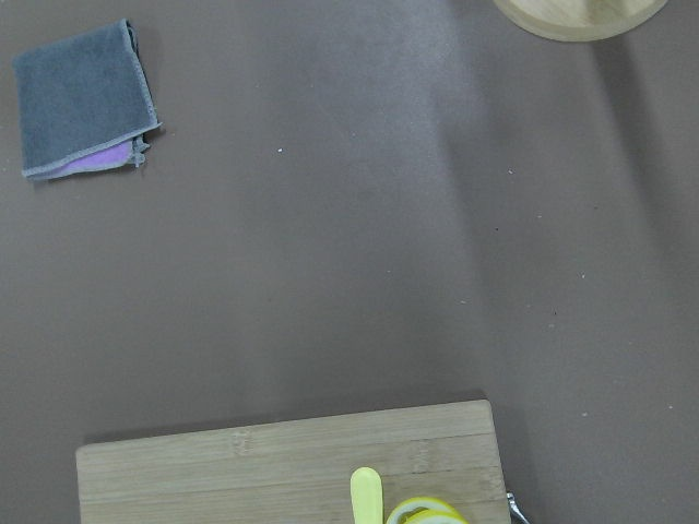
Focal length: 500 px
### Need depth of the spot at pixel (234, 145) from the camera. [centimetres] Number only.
42.6

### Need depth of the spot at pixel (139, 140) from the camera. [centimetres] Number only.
43.6

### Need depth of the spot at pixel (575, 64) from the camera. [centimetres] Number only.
37.8

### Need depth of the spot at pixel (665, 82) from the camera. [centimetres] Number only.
36.4

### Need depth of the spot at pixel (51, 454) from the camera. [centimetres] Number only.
43.1

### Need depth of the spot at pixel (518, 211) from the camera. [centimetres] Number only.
37.6

